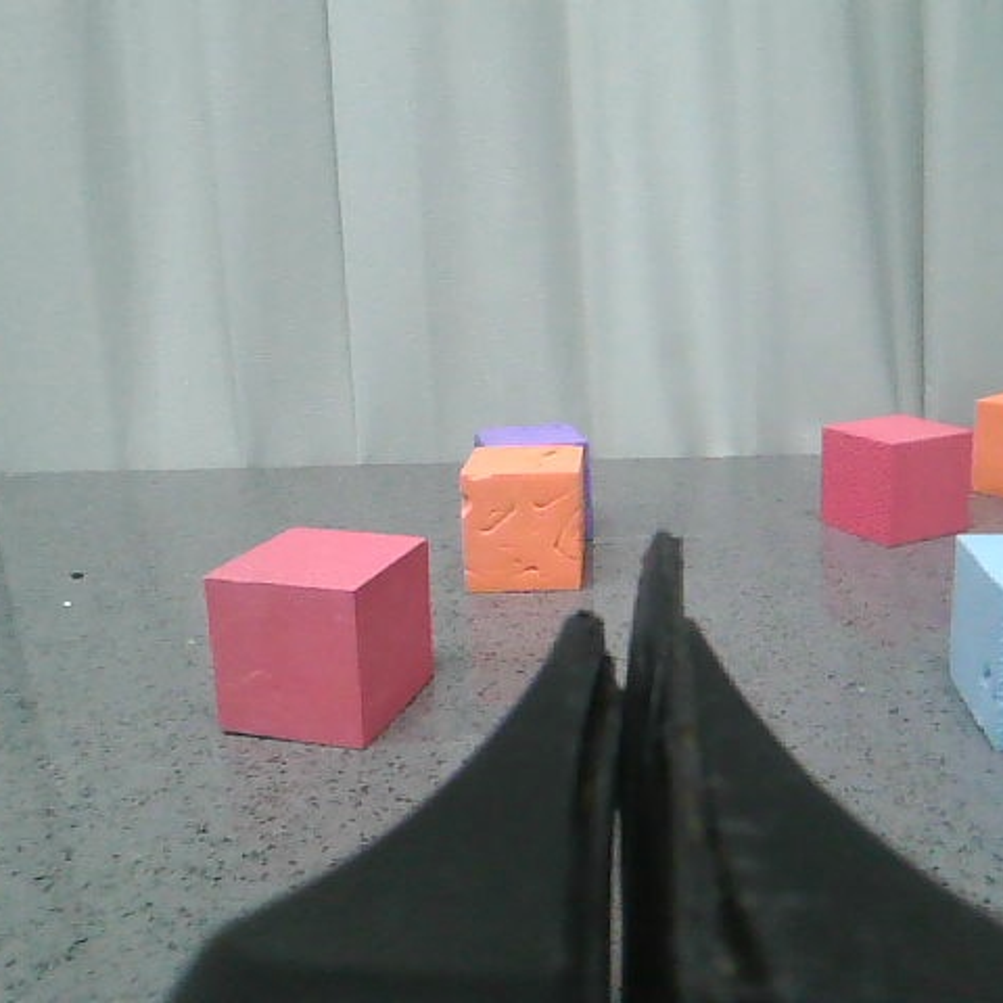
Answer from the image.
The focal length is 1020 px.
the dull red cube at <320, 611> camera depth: 36.2 cm
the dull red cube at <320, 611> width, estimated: 8.2 cm
